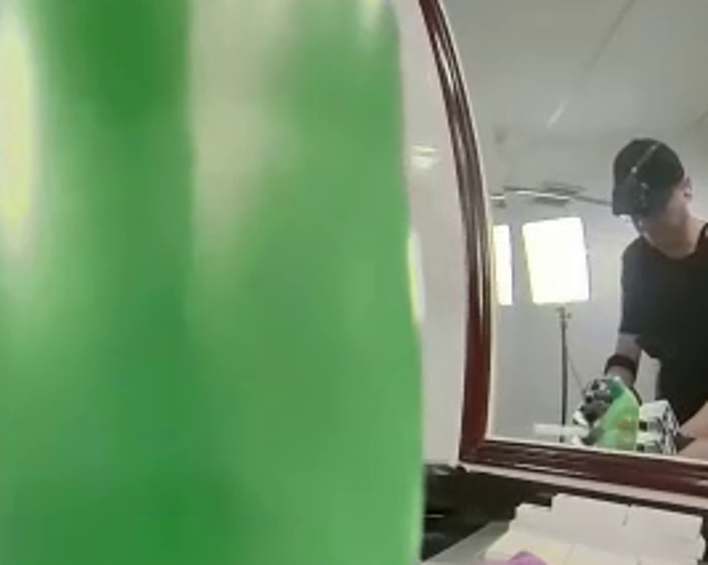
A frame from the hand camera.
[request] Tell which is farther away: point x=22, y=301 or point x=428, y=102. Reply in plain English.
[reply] I think point x=428, y=102.
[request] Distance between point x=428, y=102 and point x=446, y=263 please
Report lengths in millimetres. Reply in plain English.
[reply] 238 mm or so.
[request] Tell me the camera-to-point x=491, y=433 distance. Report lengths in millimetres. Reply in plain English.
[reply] The depth is 487 mm.
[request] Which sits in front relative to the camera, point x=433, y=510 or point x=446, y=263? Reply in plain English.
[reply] Point x=433, y=510, it seems.
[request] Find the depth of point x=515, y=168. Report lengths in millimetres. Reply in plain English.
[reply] Close to 578 mm.
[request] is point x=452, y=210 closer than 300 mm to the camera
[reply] no
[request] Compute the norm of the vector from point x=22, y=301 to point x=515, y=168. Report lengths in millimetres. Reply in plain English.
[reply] Best guess: 615 mm.
